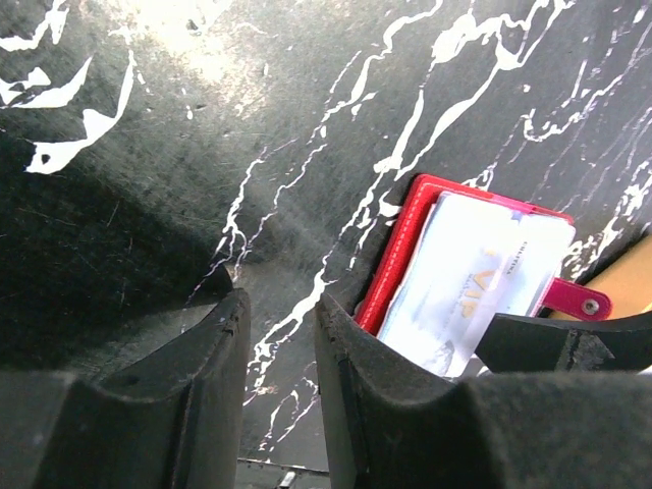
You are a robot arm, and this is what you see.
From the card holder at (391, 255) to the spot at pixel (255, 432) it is 10.0 centimeters.
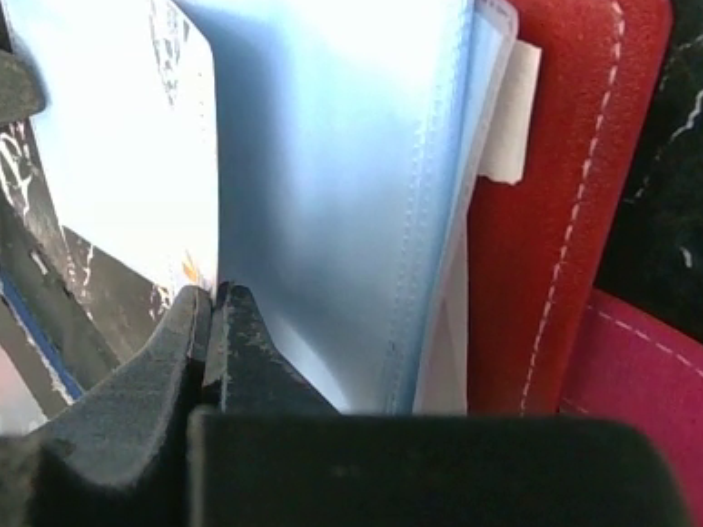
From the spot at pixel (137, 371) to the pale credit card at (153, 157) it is 7.5 centimeters.
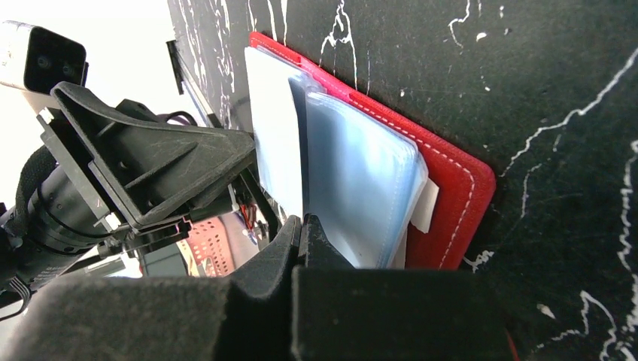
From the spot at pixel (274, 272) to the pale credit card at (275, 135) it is 10.1 centimeters.
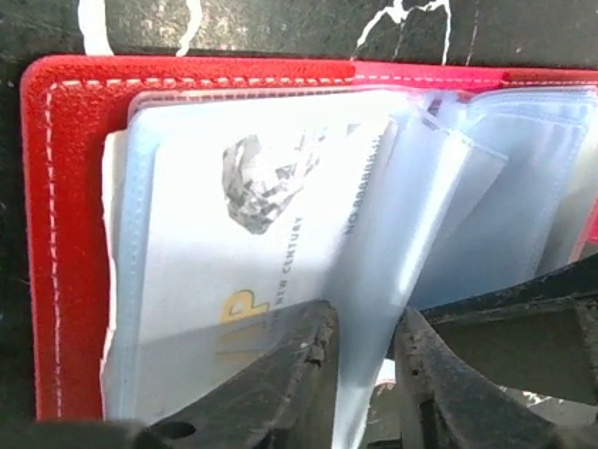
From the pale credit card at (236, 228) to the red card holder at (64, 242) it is 2.9 centimeters.
